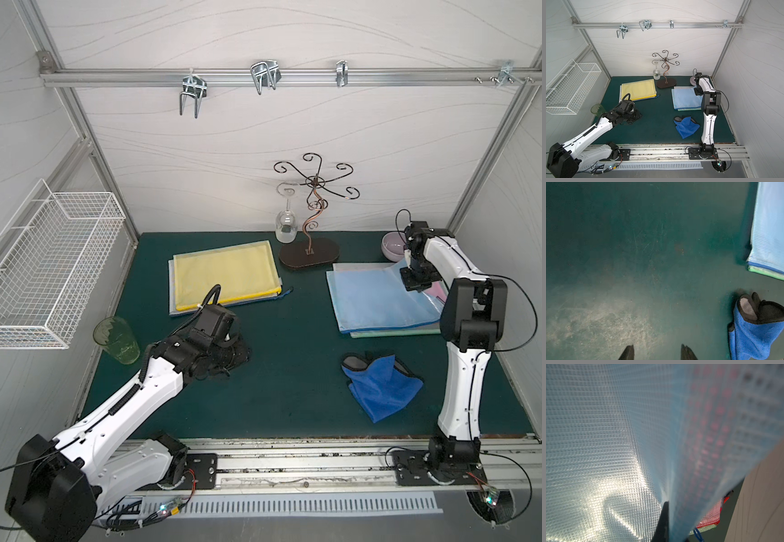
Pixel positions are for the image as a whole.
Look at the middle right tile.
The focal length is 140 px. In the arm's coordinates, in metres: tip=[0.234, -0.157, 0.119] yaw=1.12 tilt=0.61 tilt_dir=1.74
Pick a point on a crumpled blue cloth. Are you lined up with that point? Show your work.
Crumpled blue cloth: pixel (754, 335)
Spot straight below the gripper: (621, 308)
Gap right in the image: about 0.265 m
Gap up in the image: about -0.085 m
Image right, in the arm's axes = (cos(yaw), sin(yaw)) = (cos(1.12), sin(1.12)) = (0.436, 0.900)
Image up, in the arm's axes = (-sin(yaw), cos(yaw)) = (-0.900, 0.436)
Move = gap right * image right + gap up * image up = 0.265 * (0.436, 0.900) + (-0.085) * (-0.900, 0.436) = (0.192, 0.201) m
New position = tip + move = (0.234, -0.157) + (0.192, 0.201) = (0.426, 0.044) m
Length of the move = sqrt(0.192^2 + 0.201^2) = 0.278 m
Lined up (within 0.02 m)? 0.278 >= 0.02, so no
